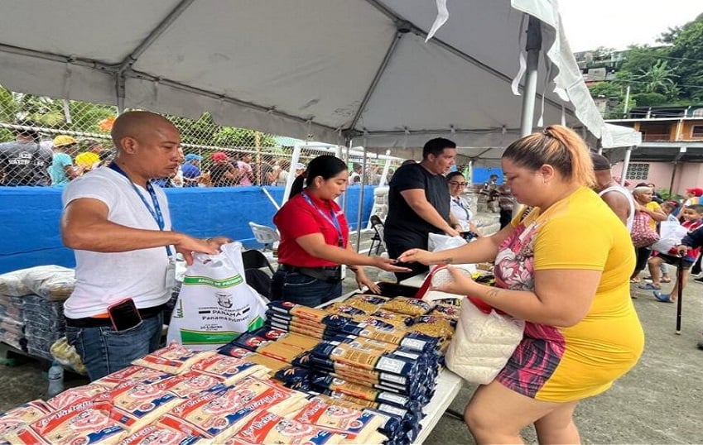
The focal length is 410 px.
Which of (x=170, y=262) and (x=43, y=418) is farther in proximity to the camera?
(x=170, y=262)

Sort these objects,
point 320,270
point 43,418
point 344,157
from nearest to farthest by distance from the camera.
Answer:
point 43,418, point 320,270, point 344,157

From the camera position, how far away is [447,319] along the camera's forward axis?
6.52 ft

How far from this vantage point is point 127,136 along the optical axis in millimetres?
1710

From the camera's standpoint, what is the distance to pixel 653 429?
295cm

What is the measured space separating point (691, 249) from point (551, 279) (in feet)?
17.2

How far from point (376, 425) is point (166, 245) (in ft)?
3.32

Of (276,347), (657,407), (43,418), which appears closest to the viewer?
(43,418)

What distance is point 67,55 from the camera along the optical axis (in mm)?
2488

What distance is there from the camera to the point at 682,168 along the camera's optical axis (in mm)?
30375

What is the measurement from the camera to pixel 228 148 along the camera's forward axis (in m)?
7.95

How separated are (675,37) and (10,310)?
97.6 meters

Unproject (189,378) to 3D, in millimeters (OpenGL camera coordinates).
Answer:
(-495, -476, -1239)

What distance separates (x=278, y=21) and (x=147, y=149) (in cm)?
152

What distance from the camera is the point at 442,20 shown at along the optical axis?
4.21ft

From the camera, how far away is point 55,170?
5.89 metres

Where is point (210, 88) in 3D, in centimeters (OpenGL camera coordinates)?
(-118, 112, -340)

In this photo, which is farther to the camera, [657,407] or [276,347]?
[657,407]

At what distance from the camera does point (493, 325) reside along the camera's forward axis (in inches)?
58.5

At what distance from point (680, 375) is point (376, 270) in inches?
179

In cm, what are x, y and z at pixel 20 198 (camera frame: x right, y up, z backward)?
(-411, 30, -504)

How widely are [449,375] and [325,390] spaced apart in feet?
1.81

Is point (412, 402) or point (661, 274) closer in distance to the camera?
point (412, 402)
